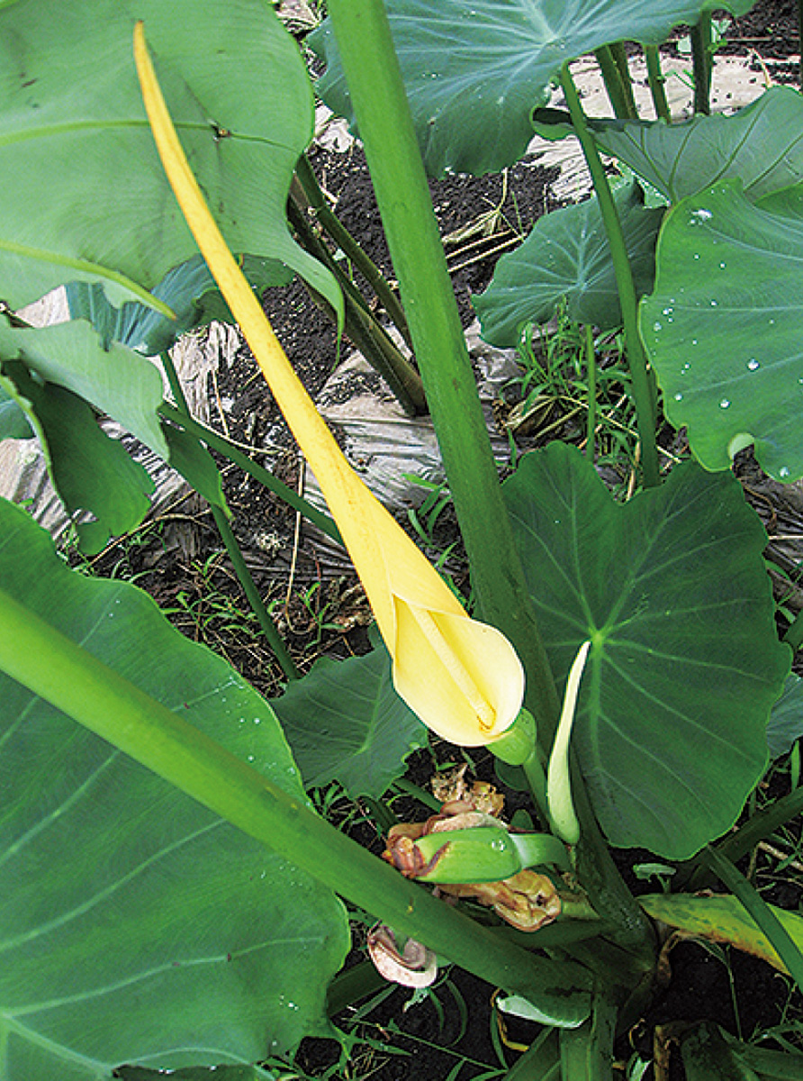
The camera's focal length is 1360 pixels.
Q1. So which is larger, the yellow flower or else the green bud sheath at pixel (560, 758)?
A1. The yellow flower.

Q2. How far is the green bud sheath at pixel (560, 758) from me, looking through this camera in cm?
A2. Looks like 62.3 cm.

Q3. Along the viewing direction, how far away is the thick green petiole at pixel (623, 285) in cm?
A3. It's roughly 84.3 cm from the lens.

